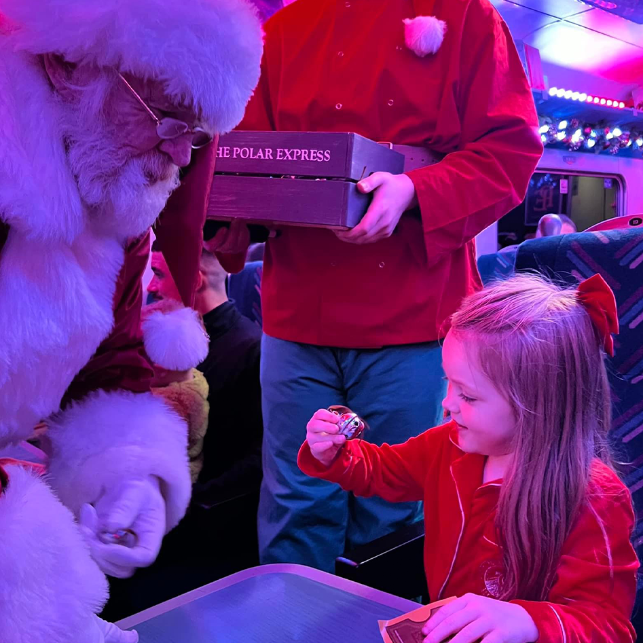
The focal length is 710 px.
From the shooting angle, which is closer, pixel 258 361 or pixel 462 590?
pixel 462 590

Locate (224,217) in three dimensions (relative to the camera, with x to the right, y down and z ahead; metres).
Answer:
(-0.17, -0.18, 1.25)

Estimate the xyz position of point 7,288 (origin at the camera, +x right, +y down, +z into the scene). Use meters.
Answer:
(-0.31, -0.03, 0.70)

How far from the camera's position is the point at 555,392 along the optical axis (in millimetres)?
1010

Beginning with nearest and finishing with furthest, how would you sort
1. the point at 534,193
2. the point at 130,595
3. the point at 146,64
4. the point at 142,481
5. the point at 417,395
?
1. the point at 146,64
2. the point at 142,481
3. the point at 417,395
4. the point at 130,595
5. the point at 534,193

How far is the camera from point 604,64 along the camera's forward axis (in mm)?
6742

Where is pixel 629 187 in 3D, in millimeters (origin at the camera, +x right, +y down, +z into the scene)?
(3528, -1539, 8091)

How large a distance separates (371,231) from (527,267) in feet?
1.12

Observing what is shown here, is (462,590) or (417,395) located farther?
(417,395)

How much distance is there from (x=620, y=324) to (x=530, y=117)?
40cm

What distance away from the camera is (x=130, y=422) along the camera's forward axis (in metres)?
0.88

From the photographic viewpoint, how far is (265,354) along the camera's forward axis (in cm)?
142

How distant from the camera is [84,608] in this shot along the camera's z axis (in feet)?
2.07

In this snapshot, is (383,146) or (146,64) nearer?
(146,64)

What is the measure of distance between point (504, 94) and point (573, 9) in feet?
15.7

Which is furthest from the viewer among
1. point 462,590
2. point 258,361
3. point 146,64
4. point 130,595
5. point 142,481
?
point 258,361

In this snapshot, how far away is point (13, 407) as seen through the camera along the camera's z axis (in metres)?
0.75

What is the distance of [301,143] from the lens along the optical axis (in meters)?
1.18

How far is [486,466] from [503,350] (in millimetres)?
199

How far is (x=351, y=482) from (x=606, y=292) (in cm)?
49

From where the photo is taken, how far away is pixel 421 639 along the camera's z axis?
73 centimetres

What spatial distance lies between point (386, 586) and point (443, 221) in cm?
59

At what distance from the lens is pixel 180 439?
0.93m
